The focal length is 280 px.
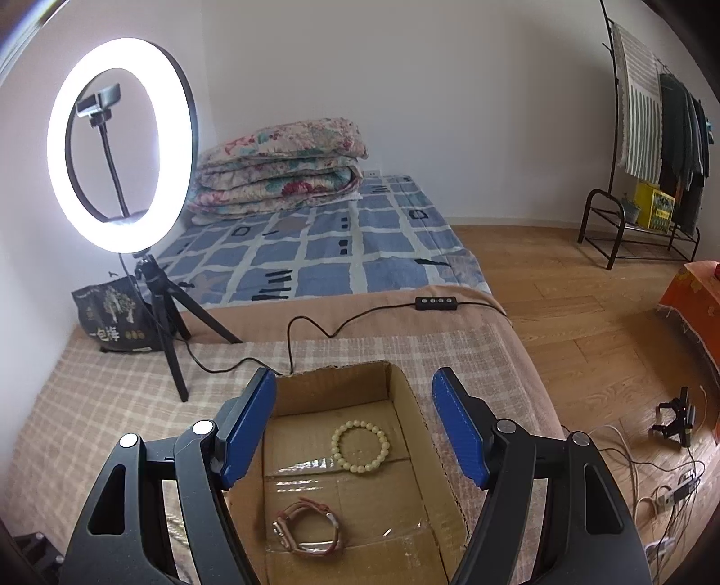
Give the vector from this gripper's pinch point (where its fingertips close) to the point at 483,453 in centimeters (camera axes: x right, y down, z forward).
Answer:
(3.6, 0.7, -6.6)

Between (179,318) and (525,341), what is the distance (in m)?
0.920

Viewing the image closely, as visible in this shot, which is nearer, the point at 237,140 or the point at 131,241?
the point at 131,241

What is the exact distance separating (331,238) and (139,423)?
2.022 feet

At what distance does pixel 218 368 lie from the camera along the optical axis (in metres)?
0.365

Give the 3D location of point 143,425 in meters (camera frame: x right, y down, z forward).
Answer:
(-0.300, 0.180, 0.278)

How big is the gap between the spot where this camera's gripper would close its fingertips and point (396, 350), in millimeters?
249

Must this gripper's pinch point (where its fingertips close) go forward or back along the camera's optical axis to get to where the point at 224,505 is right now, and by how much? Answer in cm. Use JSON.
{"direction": "back", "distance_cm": 8.1}

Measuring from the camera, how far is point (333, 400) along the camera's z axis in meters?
0.294

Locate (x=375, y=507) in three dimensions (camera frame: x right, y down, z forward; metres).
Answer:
(0.019, 0.192, 0.203)

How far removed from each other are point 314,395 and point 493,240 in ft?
4.454

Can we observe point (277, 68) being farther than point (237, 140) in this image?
Yes

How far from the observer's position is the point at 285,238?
76.4cm

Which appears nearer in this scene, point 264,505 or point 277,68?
point 264,505

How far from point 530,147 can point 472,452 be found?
5.643 ft

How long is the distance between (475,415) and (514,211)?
1728 mm

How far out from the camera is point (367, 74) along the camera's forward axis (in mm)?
1019

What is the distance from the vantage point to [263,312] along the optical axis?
461 mm

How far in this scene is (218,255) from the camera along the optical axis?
2.317ft

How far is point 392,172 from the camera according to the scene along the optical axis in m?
1.340

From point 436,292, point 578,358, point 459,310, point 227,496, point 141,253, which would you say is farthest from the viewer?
point 578,358

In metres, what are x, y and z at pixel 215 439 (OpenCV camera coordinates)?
(-0.041, 0.042, 0.067)

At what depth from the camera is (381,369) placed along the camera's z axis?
281 mm

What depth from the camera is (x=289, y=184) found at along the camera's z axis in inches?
36.54

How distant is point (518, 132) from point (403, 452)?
1.634 m

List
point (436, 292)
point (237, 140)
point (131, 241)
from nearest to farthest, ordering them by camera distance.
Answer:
point (131, 241) < point (436, 292) < point (237, 140)

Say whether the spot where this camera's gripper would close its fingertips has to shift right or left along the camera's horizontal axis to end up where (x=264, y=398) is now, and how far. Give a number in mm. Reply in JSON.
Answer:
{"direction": "left", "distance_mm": 35}
